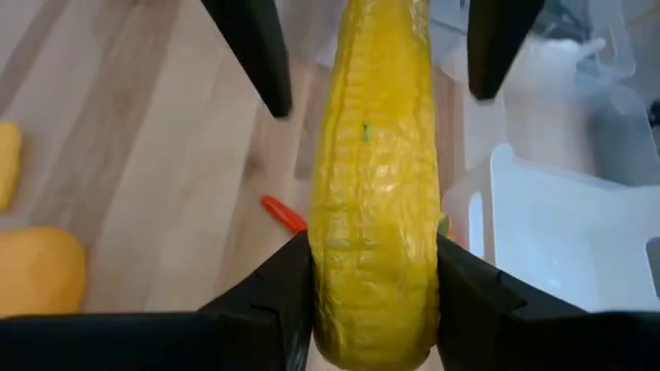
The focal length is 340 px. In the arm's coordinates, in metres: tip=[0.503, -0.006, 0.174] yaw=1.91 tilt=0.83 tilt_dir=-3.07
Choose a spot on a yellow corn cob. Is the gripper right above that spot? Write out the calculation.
Yellow corn cob: at (374, 217)
Going straight down, the gripper lands at: (366, 244)
Error right in the image ≈ -0.009 m, after correcting for the viewing angle (in raw pixels, the point is right of the landing spot)
Error up in the image ≈ -0.002 m
Image right, in the arm's axes = (cos(yaw), sin(yaw)) = (cos(1.91), sin(1.91)) = (-0.333, 0.943)
Image up, in the arm's axes = (-sin(yaw), cos(yaw)) = (-0.943, -0.333)
Move = error right × image right + error up × image up = -0.009 × (-0.333, 0.943) + (-0.002) × (-0.943, -0.333) = (0.005, -0.008) m
Goal = tip + move = (0.503, -0.006) + (0.005, -0.008) = (0.508, -0.014) m
Length of the move = √(0.005² + (-0.008)²) = 0.009 m
Lined up (within 0.02 m)? 0.009 < 0.02, so yes
